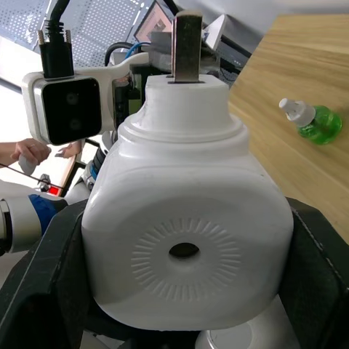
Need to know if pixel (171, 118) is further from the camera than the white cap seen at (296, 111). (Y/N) N.
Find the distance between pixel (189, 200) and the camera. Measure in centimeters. 6.8 centimeters.
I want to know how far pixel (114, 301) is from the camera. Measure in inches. 3.2 inches.
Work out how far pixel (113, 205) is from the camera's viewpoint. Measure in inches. 2.6 inches.
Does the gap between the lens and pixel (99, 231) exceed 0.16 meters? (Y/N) N.
